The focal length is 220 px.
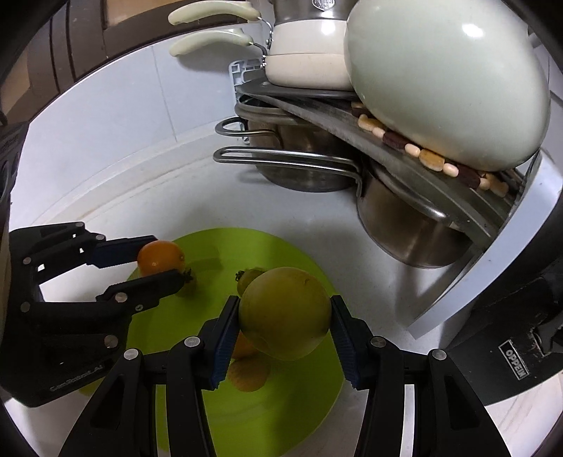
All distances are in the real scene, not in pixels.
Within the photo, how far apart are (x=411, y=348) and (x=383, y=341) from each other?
11.8cm

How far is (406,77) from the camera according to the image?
2.78 inches

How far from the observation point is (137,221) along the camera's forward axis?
0.27 m

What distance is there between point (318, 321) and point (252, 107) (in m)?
0.23

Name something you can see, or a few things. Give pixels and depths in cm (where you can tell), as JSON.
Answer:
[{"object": "large yellow-green fruit", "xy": [285, 313], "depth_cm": 9.1}, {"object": "black knife block", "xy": [510, 338]}]

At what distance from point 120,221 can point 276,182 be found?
0.853 ft

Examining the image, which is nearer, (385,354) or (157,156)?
(385,354)

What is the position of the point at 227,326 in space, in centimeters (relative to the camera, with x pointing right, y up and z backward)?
(-2.6, -3.8, -9.0)

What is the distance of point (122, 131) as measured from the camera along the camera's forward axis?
0.865ft

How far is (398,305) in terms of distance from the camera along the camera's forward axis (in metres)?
0.18

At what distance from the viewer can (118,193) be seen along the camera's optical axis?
12.60 inches

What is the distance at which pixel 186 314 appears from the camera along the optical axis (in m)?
0.18

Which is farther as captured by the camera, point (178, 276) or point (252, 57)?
point (252, 57)

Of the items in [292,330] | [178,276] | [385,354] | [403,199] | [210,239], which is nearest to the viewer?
[385,354]

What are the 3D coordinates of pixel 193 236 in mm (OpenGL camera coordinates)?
(-97, 6, -217)

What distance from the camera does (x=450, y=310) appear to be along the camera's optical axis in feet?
0.32

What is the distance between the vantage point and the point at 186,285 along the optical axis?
176 mm

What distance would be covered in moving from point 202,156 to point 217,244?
0.782 ft
